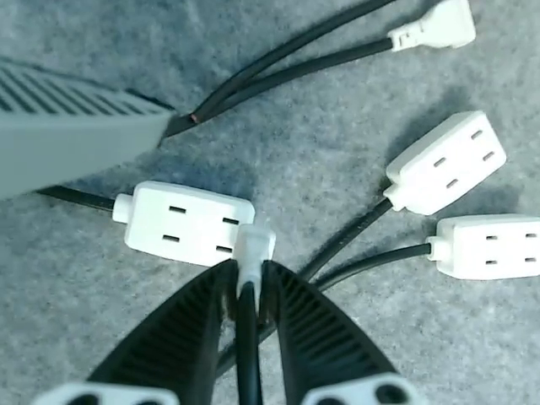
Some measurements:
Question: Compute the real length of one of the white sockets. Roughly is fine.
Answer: 59 mm

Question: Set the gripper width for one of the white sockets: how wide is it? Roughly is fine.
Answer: 34 mm

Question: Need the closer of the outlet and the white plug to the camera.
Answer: the white plug

